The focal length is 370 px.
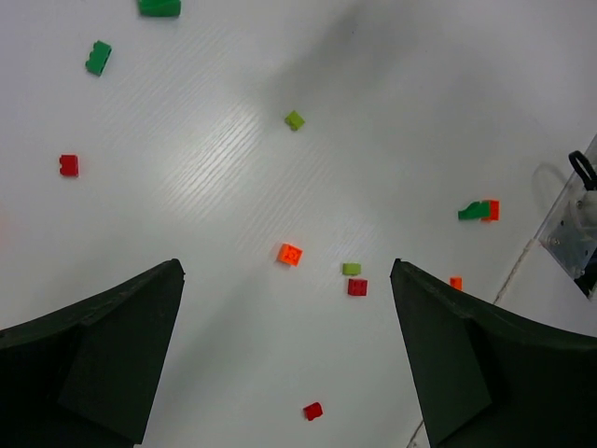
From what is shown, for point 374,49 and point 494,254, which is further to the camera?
point 494,254

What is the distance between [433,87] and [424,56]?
0.034 m

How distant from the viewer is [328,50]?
0.355 metres

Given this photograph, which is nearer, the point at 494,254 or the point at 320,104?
the point at 320,104

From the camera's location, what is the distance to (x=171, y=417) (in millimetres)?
307

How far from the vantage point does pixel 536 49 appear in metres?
0.453

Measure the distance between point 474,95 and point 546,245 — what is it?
20.7 centimetres

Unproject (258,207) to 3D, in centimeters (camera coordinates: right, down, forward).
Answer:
(-3.9, -1.5, 33.2)

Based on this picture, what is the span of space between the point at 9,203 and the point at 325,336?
0.928 feet

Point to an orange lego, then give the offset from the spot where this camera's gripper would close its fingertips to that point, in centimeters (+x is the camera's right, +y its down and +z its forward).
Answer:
[290, 253], offset (-0.4, 0.8, 18.1)

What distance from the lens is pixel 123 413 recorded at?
0.101 meters

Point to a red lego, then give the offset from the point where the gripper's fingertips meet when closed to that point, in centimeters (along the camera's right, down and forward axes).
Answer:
(357, 287), offset (6.2, 4.3, 21.1)

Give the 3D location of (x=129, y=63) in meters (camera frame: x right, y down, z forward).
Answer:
(-0.140, -0.130, 0.294)

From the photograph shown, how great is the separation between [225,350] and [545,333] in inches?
11.38

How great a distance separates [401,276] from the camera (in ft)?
0.451

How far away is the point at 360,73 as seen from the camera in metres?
0.367

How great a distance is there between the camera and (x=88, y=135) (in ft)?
0.934

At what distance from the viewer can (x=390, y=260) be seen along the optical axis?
381mm

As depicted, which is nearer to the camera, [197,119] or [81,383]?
[81,383]
